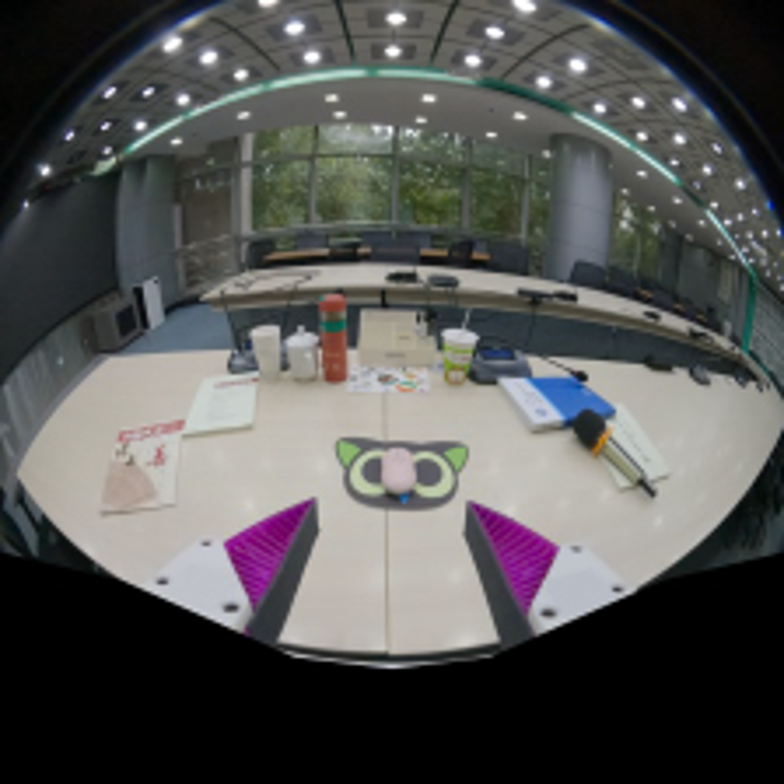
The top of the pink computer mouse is 3.5 cm above the table.
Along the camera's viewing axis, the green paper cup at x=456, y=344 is 72.6 cm out.
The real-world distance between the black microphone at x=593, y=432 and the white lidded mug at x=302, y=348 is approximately 70.2 cm.
